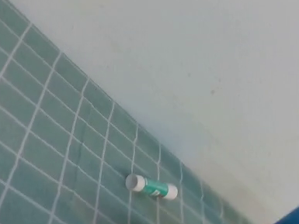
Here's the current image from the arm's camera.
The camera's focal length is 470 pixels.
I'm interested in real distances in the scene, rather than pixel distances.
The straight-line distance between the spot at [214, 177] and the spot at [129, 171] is 205 mm.
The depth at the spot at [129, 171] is 567 mm.
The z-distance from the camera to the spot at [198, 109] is 655 mm.
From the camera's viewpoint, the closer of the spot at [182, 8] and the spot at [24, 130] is the spot at [24, 130].
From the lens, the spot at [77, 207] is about 451 mm away.
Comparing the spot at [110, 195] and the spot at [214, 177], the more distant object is the spot at [214, 177].
